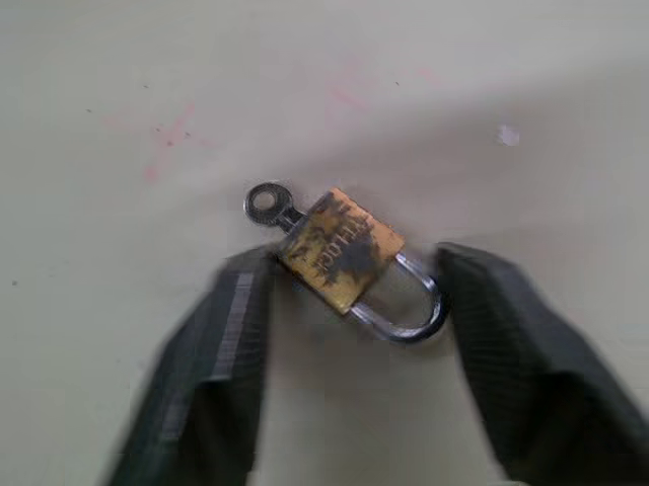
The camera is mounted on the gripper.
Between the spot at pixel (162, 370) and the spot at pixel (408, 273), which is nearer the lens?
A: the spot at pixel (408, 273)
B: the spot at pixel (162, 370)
B
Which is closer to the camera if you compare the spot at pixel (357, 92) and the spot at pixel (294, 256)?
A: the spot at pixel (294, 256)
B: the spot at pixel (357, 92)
A
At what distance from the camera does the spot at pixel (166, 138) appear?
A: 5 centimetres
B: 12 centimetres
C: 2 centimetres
B
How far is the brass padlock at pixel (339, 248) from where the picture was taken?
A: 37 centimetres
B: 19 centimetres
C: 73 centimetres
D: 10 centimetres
D
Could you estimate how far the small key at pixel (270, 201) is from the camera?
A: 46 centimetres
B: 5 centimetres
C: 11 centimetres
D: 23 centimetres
C
